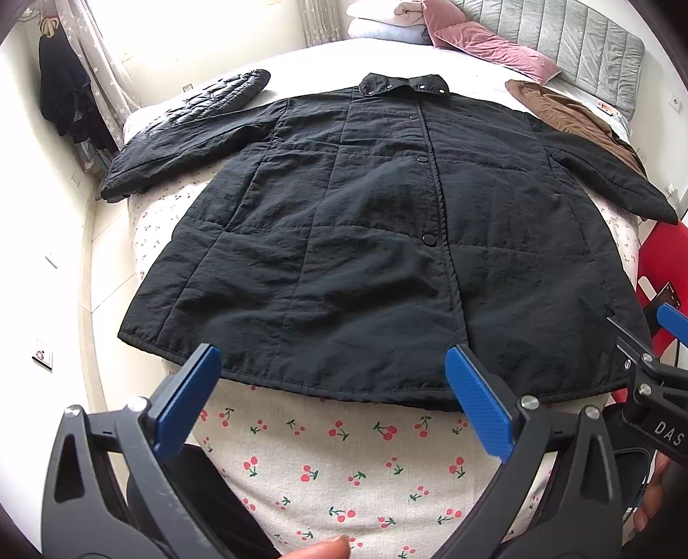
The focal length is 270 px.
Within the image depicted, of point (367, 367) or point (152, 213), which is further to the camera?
point (152, 213)

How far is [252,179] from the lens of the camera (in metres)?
0.336

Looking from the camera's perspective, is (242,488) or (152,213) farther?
(152,213)

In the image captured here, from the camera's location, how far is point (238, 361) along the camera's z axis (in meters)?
0.206

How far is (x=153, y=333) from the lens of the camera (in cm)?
20.5

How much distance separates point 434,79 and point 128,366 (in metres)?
1.310

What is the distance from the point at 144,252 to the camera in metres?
0.303

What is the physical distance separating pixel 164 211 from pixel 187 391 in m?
0.381

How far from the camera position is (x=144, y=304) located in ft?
0.733

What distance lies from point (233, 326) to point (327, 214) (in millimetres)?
162

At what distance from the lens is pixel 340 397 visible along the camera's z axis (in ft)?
0.624

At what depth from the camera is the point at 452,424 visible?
0.596ft

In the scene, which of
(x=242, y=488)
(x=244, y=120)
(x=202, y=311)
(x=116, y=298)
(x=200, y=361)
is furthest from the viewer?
(x=116, y=298)

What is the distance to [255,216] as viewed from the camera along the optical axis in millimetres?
299

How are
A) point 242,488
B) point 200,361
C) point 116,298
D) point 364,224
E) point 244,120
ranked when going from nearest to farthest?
point 200,361 < point 242,488 < point 364,224 < point 244,120 < point 116,298

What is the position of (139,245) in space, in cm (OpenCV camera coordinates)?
(-30.6, -4.9, 31.4)

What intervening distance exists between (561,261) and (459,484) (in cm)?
28.1

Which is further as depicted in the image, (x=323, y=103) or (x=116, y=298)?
(x=116, y=298)

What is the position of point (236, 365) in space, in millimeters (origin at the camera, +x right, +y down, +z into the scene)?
(-90, 73, 204)

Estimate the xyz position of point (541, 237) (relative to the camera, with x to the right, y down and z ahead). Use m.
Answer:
(0.263, -0.054, 0.280)

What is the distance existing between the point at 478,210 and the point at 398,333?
205mm

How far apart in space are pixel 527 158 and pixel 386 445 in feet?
1.666

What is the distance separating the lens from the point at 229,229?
28.5 centimetres
